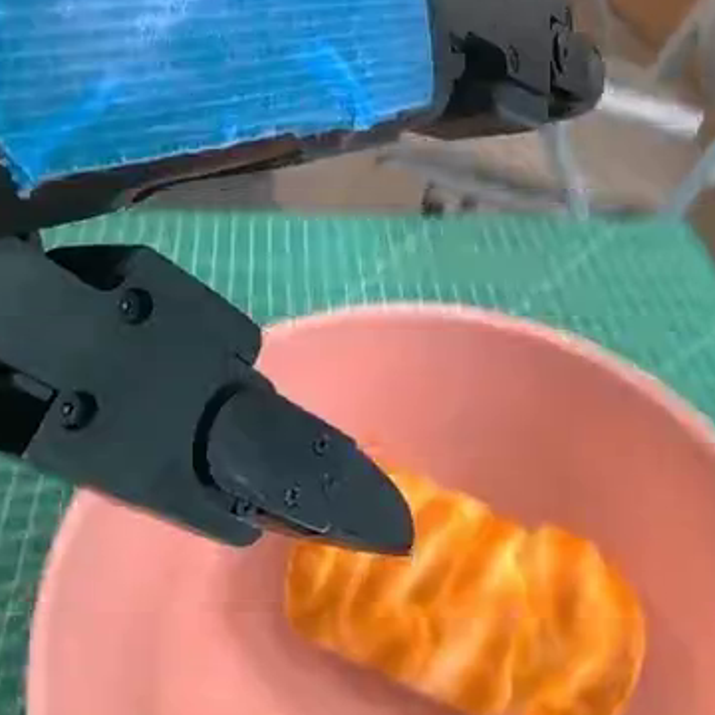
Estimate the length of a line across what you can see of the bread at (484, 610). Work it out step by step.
True size ≈ 10.8 cm
Endpoints: (301, 542), (640, 669)
Size in the image = √((640 - 301)² + (669 - 542)²) = 362 px
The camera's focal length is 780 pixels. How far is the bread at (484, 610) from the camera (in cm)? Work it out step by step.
Depth = focal length × true size / size in the image = 780 × 10.8 / 362 = 23.3 cm
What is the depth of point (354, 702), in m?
0.247
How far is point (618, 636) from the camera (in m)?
0.228
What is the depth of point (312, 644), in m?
0.256
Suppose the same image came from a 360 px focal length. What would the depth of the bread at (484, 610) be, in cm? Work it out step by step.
Depth = focal length × true size / size in the image = 360 × 10.8 / 362 = 10.7 cm
